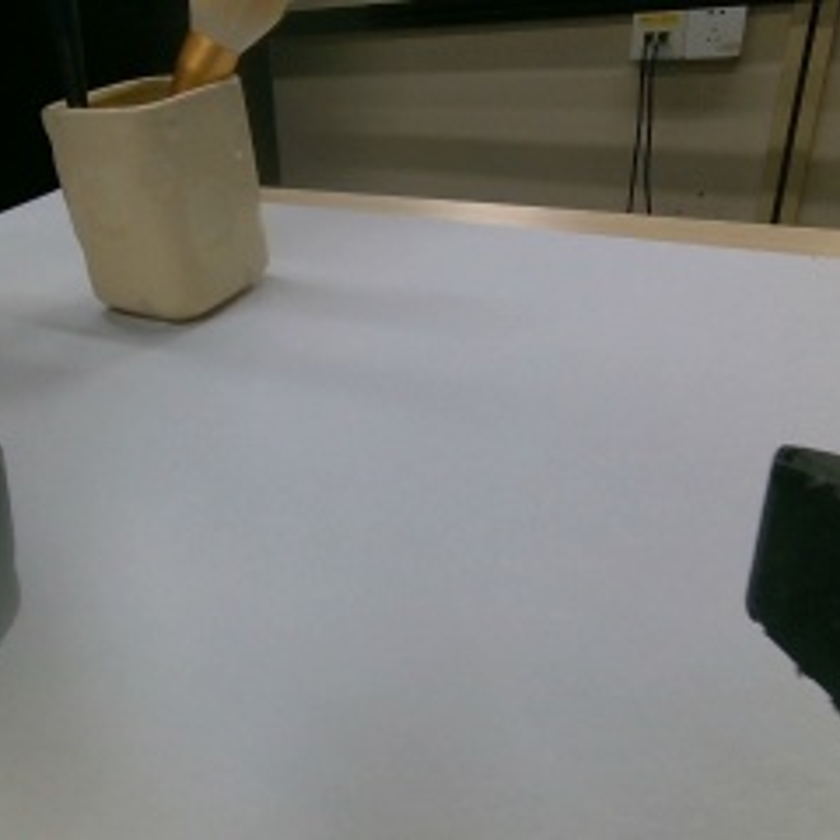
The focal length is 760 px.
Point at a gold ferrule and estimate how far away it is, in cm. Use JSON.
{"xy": [204, 61], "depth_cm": 36.8}
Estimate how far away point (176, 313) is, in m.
0.390
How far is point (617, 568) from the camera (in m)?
0.213
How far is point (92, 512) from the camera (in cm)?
26.8
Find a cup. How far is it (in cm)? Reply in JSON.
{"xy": [155, 148], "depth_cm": 34.5}
